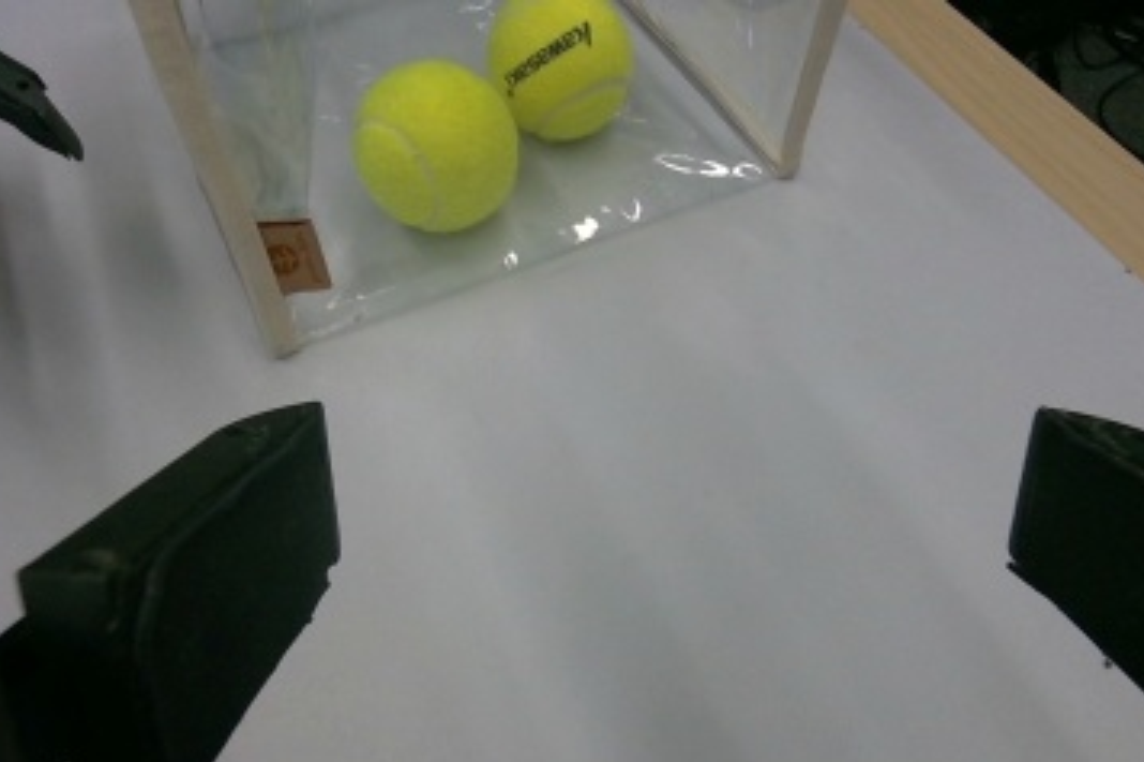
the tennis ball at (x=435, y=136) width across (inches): 2.4
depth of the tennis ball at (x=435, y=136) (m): 0.263
